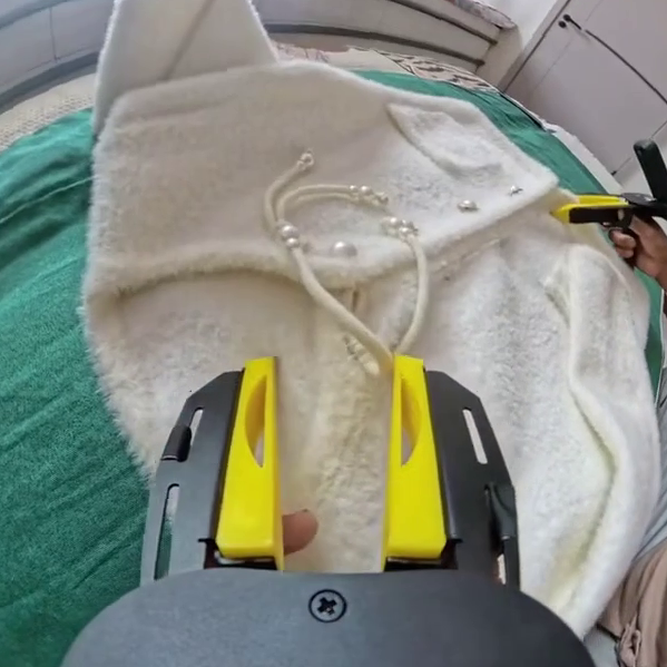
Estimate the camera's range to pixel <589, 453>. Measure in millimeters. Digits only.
200
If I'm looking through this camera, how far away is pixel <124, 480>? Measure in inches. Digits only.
5.6
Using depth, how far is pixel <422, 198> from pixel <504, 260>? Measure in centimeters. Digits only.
11.0
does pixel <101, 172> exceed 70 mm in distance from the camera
yes
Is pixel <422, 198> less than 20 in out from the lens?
yes
